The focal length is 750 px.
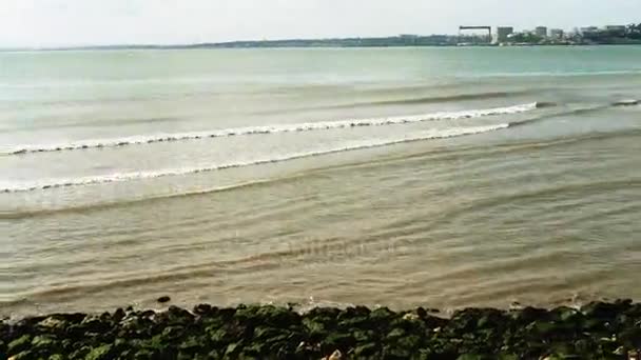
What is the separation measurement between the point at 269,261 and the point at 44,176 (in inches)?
431

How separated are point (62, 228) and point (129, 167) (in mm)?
7186

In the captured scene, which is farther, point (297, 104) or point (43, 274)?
point (297, 104)

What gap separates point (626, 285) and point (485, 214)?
4.65 m

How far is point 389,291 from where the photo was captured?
1165cm

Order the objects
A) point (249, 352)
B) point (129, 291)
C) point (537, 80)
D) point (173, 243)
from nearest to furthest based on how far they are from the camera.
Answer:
point (249, 352) → point (129, 291) → point (173, 243) → point (537, 80)

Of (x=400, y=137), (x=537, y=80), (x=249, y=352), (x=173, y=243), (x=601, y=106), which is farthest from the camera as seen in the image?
(x=537, y=80)

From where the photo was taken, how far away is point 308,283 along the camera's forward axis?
12023 mm

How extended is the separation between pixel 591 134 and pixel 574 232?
15487 mm

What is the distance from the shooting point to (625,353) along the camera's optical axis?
28.9ft

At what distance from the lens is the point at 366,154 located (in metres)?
24.3

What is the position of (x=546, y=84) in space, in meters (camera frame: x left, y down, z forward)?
(-18.73, -7.90, 61.88)

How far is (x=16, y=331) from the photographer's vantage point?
988 centimetres

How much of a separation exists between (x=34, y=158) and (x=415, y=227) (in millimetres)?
15058

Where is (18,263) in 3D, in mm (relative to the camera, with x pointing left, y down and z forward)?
(5396, 1497, 13344)

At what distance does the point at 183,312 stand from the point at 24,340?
2126 millimetres

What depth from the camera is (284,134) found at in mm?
29734

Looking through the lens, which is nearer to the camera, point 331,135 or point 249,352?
point 249,352

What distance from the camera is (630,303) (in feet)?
34.7

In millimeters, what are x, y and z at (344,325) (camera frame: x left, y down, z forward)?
(-308, 1895, 9695)

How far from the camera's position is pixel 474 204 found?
16812 mm

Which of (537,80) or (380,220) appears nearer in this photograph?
(380,220)

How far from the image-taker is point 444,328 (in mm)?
9664
